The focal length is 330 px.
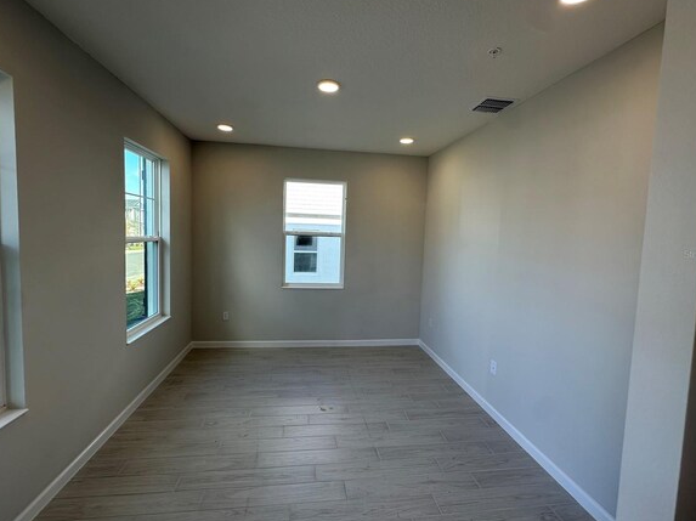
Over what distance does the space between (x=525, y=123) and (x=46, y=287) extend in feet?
10.4

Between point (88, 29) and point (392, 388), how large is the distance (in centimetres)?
340

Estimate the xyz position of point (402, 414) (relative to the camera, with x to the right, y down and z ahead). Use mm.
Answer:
(446, 1269, 2736)

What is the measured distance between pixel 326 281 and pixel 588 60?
128 inches

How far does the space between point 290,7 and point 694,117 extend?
1.59 metres

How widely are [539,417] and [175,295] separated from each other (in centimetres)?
342

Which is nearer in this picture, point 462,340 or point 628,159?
point 628,159

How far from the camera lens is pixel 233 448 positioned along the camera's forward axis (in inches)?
87.7

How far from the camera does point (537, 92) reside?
2269 mm

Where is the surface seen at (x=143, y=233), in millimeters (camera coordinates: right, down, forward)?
(-1889, -249, 2976)

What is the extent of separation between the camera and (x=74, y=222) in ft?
6.11

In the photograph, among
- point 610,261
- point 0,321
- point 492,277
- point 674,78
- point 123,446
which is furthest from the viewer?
point 492,277

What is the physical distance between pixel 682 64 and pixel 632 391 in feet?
3.86

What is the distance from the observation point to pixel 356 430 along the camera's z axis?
2.49 metres

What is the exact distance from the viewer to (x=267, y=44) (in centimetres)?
174

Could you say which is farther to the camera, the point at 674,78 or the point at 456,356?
the point at 456,356

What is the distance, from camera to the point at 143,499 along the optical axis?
5.83 ft

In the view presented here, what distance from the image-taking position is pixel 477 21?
1.53 metres

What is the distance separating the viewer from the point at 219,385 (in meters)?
3.12

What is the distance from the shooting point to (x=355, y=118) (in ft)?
9.45

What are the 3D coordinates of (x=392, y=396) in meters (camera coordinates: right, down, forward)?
(0.41, 1.24, 3.04)

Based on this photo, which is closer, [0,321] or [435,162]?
[0,321]

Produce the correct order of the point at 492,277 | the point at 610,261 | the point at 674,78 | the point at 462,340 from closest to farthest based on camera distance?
the point at 674,78 → the point at 610,261 → the point at 492,277 → the point at 462,340
